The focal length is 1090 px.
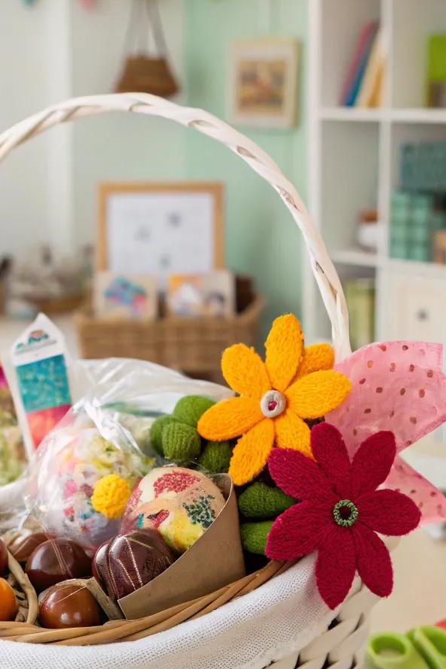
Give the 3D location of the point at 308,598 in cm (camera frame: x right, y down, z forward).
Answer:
(6, 19, 77)

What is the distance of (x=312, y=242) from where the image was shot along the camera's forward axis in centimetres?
95

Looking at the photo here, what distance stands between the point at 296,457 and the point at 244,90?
2984mm

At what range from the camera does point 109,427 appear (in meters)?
0.94

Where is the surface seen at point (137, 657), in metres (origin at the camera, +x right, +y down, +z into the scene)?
(-0.05, 0.20, 0.66)

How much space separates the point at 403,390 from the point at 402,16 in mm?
2158

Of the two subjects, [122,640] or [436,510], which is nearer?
[122,640]

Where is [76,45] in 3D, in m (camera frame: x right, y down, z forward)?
(-0.48, -0.96, 3.66)

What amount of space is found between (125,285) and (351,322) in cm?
64

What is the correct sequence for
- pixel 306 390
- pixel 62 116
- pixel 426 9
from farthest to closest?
pixel 426 9 > pixel 62 116 > pixel 306 390

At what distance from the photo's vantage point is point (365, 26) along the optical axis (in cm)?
306

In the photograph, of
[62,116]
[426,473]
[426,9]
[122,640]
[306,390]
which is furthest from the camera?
[426,9]

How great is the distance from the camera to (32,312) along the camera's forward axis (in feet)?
11.2

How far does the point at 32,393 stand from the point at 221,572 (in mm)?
402

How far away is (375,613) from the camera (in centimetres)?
107

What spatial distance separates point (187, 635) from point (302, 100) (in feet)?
9.68

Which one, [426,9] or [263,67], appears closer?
[426,9]

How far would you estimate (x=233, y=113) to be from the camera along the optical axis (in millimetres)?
3682

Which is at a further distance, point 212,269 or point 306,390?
point 212,269

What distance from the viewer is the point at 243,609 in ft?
2.37

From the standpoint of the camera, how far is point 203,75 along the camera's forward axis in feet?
12.7

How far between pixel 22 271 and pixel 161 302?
23.2 inches

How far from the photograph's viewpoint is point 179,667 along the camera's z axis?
69 cm
